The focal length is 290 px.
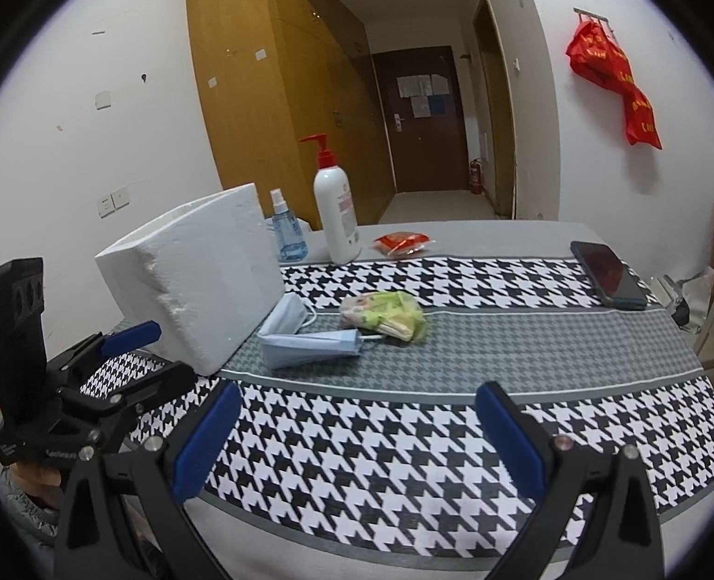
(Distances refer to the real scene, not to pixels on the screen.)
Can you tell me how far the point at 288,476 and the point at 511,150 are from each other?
2.860 m

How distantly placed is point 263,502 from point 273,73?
5.397 ft

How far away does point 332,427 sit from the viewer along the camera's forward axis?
20.1 centimetres

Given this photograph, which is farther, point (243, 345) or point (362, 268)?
point (362, 268)

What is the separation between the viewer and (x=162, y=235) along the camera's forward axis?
20.6 centimetres

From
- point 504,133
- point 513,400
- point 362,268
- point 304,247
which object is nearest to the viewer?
point 513,400

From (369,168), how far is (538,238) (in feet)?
8.131

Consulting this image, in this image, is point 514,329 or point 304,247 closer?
point 514,329

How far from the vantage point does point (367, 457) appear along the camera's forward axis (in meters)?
0.173

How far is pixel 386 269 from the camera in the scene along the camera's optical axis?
0.396 m

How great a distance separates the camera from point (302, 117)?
4.457 feet

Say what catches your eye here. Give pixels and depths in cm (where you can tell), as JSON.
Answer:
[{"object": "soft green-and-pink packet", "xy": [384, 314], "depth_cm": 26.6}, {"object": "small blue spray bottle", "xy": [288, 233], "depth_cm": 46.8}, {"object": "red packet", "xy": [400, 243], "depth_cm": 40.6}, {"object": "white foam box", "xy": [195, 282], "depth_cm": 24.5}, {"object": "white pump bottle", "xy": [336, 217], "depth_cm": 39.7}, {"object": "black phone", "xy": [608, 274]}]

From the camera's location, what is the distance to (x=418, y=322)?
25.8cm

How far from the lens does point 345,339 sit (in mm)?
231

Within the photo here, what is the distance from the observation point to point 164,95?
100.4cm

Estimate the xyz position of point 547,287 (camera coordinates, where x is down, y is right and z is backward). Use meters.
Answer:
(-0.005, 0.234, -0.291)

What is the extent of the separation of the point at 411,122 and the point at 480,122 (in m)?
0.929

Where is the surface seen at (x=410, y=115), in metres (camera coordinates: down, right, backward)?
(-2.304, 0.703, -3.176)
